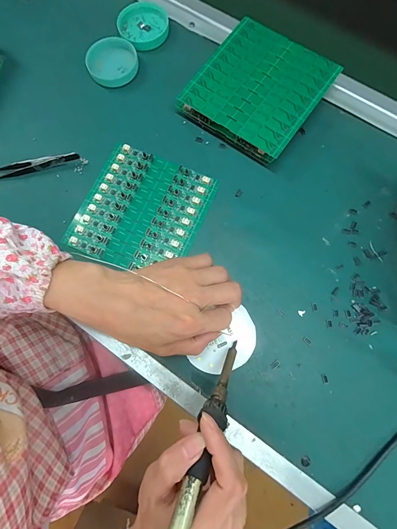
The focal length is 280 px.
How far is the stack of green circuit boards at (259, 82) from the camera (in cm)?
34.2
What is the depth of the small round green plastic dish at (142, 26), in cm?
38.1
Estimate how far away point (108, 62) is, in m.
0.358
